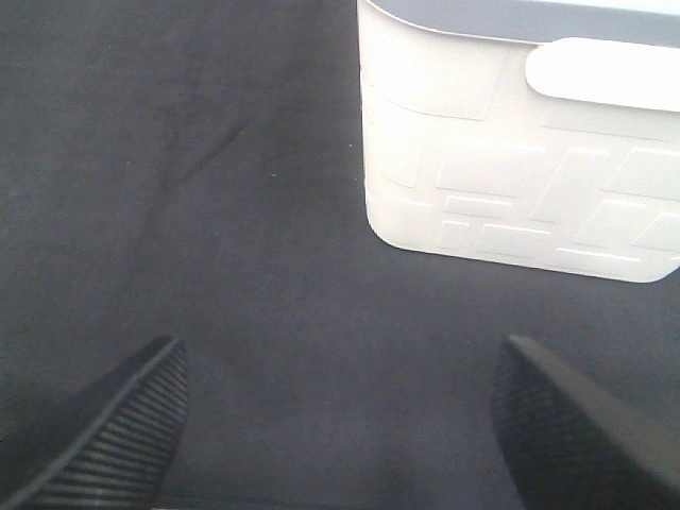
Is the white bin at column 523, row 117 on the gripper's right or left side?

The white bin at column 523, row 117 lies to the gripper's right.

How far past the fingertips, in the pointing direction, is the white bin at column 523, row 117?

Counting only the direction the gripper points, the white bin at column 523, row 117 is ahead of the jaw tips by 0.140 m.

